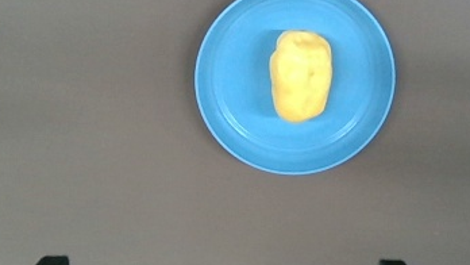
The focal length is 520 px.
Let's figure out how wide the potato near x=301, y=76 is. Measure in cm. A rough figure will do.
Approximately 6 centimetres.
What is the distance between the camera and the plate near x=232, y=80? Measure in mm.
Approximately 531 millimetres.
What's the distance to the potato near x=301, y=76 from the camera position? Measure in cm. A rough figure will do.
Approximately 48 centimetres.
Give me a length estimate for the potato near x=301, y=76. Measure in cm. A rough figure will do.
Approximately 8 centimetres.
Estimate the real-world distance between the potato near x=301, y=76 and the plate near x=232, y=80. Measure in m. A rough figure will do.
Approximately 0.08 metres.
